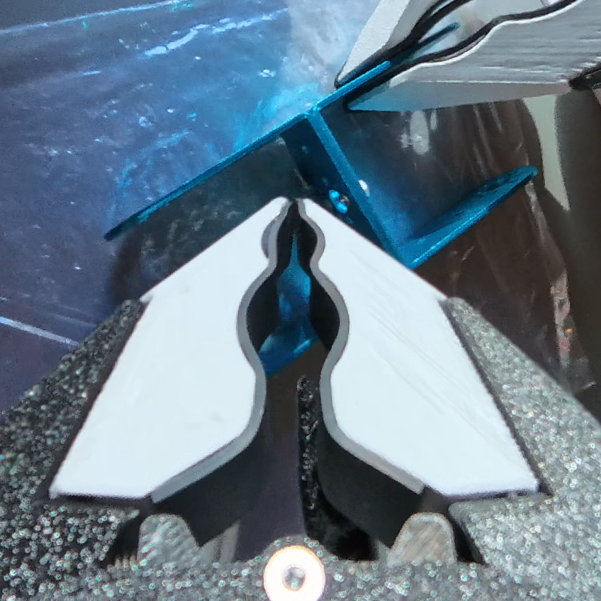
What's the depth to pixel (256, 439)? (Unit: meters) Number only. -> 0.073
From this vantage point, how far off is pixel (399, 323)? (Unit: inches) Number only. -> 3.6
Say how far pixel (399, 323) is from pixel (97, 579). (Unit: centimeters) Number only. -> 5.8
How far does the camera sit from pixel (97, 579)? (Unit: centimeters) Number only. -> 5.5
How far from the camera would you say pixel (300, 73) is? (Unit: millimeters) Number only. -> 161
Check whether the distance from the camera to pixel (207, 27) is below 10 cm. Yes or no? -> no
